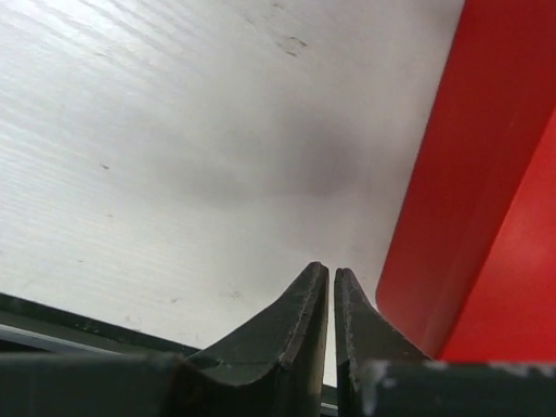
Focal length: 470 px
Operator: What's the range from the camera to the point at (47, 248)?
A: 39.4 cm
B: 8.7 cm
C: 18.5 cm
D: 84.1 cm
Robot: C
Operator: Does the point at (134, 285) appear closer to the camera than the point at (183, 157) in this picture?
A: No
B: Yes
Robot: A
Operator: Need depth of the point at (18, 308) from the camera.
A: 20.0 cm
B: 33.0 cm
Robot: A
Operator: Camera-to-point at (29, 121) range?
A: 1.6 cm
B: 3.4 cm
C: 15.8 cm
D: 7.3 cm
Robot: C
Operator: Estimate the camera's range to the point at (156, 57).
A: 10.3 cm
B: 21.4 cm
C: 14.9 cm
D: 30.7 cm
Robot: C
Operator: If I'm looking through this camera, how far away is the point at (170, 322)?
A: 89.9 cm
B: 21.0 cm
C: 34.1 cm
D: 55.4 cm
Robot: B
